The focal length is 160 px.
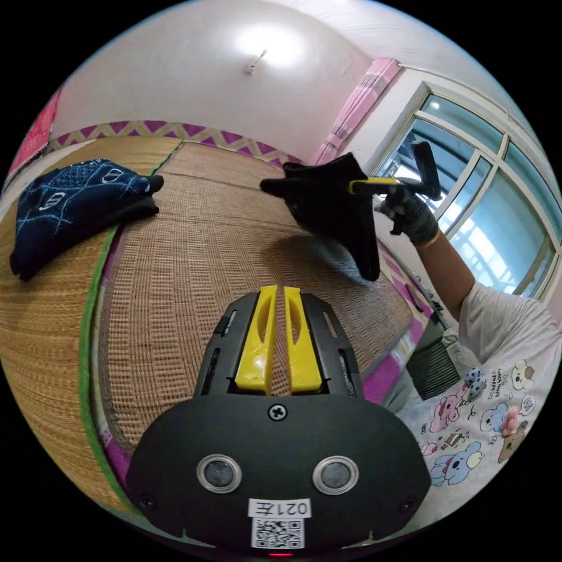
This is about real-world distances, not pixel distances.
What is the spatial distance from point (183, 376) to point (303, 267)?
1.222 ft

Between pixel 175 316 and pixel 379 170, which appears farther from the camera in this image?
pixel 379 170

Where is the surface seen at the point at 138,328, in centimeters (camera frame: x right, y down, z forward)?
(-20.5, 5.8, 17.3)

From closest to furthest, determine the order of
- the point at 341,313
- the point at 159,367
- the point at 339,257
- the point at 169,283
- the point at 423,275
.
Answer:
the point at 159,367
the point at 169,283
the point at 341,313
the point at 339,257
the point at 423,275

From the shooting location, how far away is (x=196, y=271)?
11.20 inches

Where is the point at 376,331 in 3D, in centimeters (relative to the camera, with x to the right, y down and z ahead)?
(26.4, 12.6, 42.5)

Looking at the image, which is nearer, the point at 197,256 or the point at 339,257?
the point at 197,256

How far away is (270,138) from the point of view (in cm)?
144.2

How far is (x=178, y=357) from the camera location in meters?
0.183

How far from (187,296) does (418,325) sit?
906mm

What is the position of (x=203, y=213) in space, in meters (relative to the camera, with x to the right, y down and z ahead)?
(-0.228, -0.205, 0.405)

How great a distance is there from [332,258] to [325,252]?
3.5 cm

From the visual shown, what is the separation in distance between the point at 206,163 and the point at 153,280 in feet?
2.899

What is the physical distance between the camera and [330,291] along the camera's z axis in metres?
0.438

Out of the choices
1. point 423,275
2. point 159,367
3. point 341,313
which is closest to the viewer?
point 159,367

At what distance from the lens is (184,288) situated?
0.831ft

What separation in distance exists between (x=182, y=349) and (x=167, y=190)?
51.3 cm

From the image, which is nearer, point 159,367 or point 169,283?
point 159,367

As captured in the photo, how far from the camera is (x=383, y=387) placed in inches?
12.37

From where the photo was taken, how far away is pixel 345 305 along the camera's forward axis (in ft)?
1.412

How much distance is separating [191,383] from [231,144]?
2101 mm

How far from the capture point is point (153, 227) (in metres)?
0.293

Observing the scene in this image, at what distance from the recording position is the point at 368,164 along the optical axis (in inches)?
53.11
